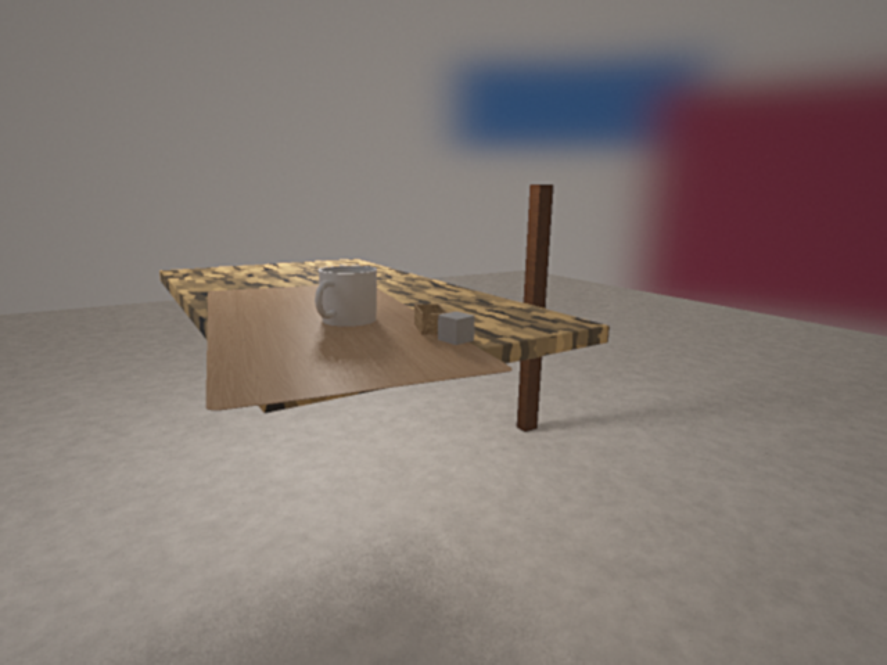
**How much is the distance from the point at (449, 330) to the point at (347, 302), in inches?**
6.8 inches

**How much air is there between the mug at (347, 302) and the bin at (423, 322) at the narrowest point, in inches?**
2.4 inches

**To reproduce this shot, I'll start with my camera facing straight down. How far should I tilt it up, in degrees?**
75 degrees

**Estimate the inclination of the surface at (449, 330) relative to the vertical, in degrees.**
0 degrees

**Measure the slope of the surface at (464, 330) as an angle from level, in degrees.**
90 degrees

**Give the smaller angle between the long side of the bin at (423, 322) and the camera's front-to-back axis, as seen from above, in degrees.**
12 degrees

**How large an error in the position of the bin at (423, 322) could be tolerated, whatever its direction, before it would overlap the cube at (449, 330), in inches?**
0.5 inches

